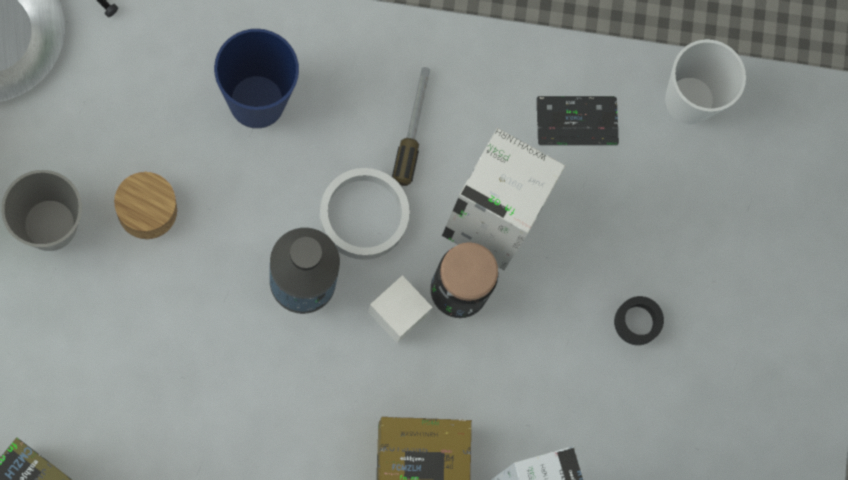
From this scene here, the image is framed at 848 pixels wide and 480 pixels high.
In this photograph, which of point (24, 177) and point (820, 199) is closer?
point (24, 177)

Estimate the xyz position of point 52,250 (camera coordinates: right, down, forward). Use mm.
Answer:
(-375, 11, 1922)

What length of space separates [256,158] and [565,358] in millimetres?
379

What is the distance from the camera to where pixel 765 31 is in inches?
109.64

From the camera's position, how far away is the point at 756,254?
199.0 centimetres

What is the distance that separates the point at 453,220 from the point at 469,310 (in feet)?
0.305

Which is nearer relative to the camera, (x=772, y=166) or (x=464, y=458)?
(x=464, y=458)

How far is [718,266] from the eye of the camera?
1.984 meters

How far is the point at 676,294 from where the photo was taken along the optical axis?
1.974m

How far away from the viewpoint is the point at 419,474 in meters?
1.858

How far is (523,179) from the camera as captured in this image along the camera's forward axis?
1795 millimetres

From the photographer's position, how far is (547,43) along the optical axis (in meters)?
2.020

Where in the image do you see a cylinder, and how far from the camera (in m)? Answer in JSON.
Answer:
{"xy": [145, 205], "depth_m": 1.907}

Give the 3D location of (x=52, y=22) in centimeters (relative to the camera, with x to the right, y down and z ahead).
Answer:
(-38.4, -22.5, 196.7)

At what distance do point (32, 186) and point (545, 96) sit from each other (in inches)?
21.22

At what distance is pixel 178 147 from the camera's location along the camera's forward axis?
1.963 m

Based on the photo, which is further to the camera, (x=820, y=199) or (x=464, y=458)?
(x=820, y=199)

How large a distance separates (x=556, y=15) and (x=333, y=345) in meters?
0.978

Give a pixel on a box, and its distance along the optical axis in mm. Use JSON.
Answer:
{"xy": [503, 197], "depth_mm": 1790}
